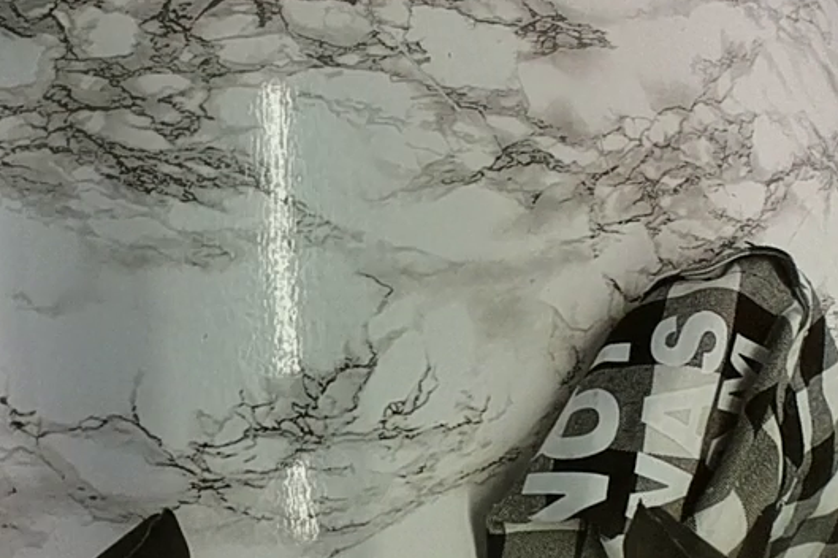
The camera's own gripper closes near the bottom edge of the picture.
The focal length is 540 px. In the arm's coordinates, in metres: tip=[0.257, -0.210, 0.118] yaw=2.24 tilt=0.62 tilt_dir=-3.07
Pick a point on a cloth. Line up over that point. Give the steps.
Cloth: pixel (710, 411)
Going straight down, the gripper lands at: (299, 433)
Error right in the picture ≈ 0.161 m
Error up in the picture ≈ -0.003 m
Picture right, in the arm's axes = (cos(yaw), sin(yaw)) = (cos(2.24), sin(2.24)) = (-0.620, 0.784)
Picture up, in the arm's axes = (-sin(yaw), cos(yaw)) = (-0.784, -0.620)
Move = error right · picture right + error up · picture up = 0.161 · (-0.620, 0.784) + (-0.003) · (-0.784, -0.620) = (-0.097, 0.128) m
Target = tip + move = (0.257, -0.210) + (-0.097, 0.128) = (0.160, -0.082) m
Length of the move = √((-0.097)² + 0.128²) = 0.161 m
Lined up to begin with (within 0.02 m)? 0.161 ≥ 0.02, so no
